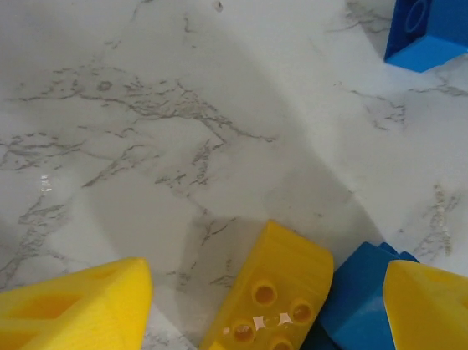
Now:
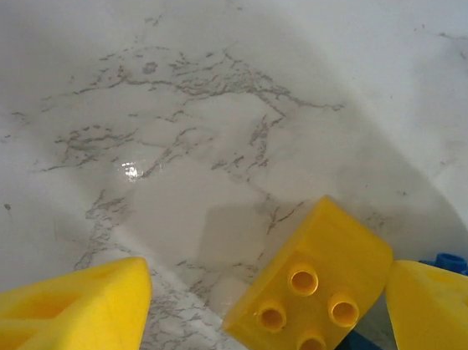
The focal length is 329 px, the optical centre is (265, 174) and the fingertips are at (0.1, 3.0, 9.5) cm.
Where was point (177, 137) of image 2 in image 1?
[124, 151]
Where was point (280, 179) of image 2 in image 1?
[217, 196]
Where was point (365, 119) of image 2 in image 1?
[292, 152]
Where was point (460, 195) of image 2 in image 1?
[363, 219]
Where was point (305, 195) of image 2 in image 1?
[237, 211]
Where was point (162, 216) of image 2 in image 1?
[102, 225]
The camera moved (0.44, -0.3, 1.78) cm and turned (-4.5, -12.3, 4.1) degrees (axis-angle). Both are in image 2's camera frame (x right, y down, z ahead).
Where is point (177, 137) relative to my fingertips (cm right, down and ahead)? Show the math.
Same point in image 1: (124, 151)
Lens distortion: small
Without the rotation = (124, 151) rotated by (4.5, 12.3, -4.1) degrees = (199, 134)
Parallax in x = 199 − 177 = 22 px
Pixels from centre = 199 − 265 = -66 px
Depth = (focal length × move right − pixels from centre × move ahead) / parallax = (329 × 0.44 − (-66) × 1.78) / 22 = (144.76 − (-117.48)) / 22 = 262.24 / 22 = 11.9 cm
Right of the camera = (x − centre x) × depth / focal length = (177 − 265) × 11.9 / 329 = -3.2 cm
Down from the camera = (y − centre y) × depth / focal length = (137 − 174) × 11.9 / 329 = -1.3 cm
Offset = (right, down, depth) − fingertips = (-3.2, -1.3, 11.9) − (0.1, 3.0, 9.5) = (-3.3, -4.3, 2.4) cm
Between the fingers? no
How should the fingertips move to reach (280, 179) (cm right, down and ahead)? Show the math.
Same point in image 1: (217, 196)
Lens distortion: small
Without the rotation = (217, 196) rotated by (4.5, 12.3, -4.1) degrees = (289, 171)
Parallax in x = 289 − 280 = 9 px, too small to triangulate
Depth by eye ≈ 12.2 cm
Right of the camera = (x − centre x) × depth / focal length = (280 − 265) × 12.2 / 329 = 0.6 cm
Down from the camera = (y − centre y) × depth / focal length = (179 − 174) × 12.2 / 329 = 0.2 cm
Offset = (right, down, depth) − fingertips = (0.6, 0.2, 12.2) − (0.1, 3.0, 9.5) = (0.5, -2.8, 2.7) cm
Between the fingers? no
